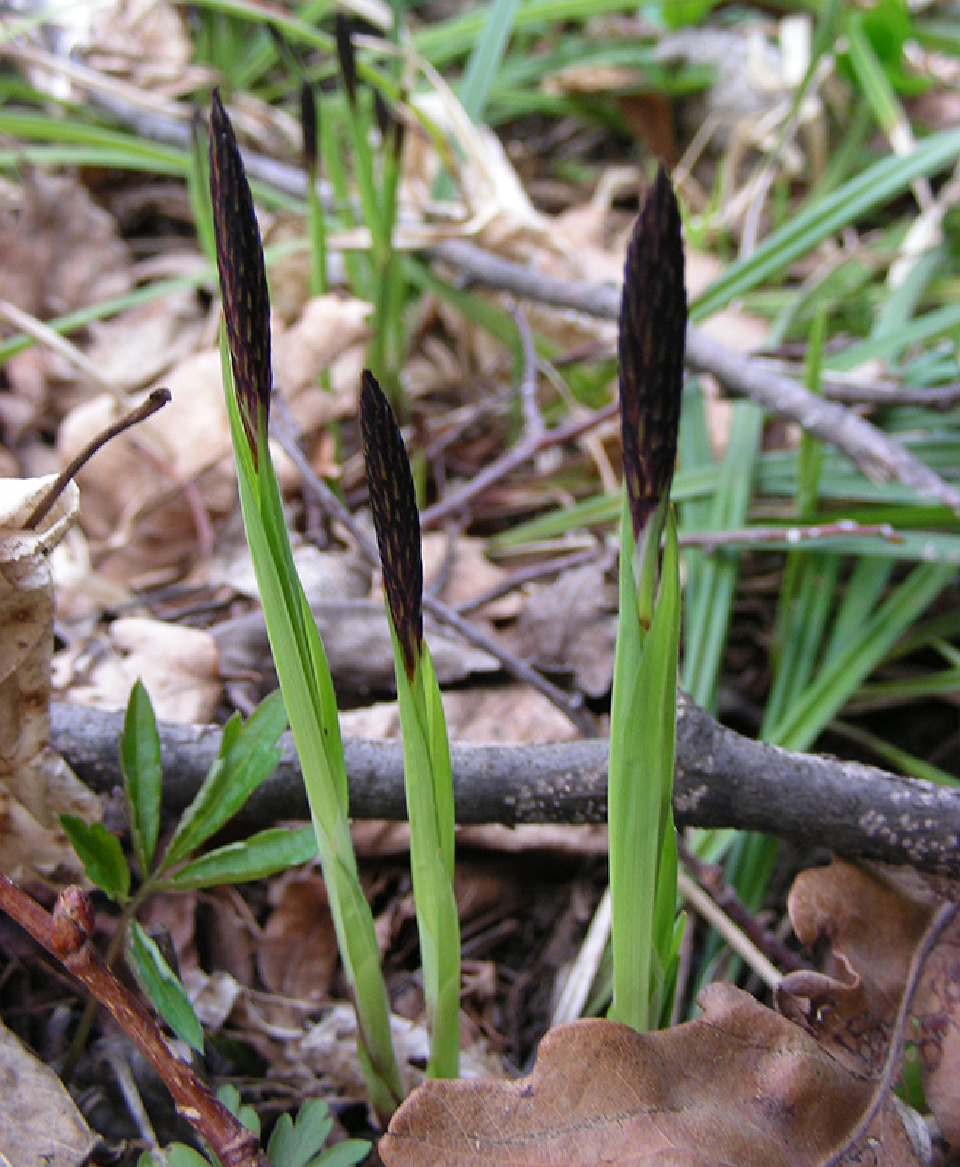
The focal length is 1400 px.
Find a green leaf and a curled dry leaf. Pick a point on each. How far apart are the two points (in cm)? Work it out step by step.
Green leaf: at (142, 775), depth ≈ 11.9 cm
Curled dry leaf: at (156, 667), depth ≈ 16.2 cm
Gap across the image ≈ 1.1 cm
Depth gap = 16.2 − 11.9 = 4.3 cm
Distance = √(gap across the image² + depth gap²) = √(1.1² + 4.3²) = 4.4 cm
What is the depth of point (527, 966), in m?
0.15
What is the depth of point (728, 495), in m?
0.20
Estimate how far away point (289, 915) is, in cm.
14.5
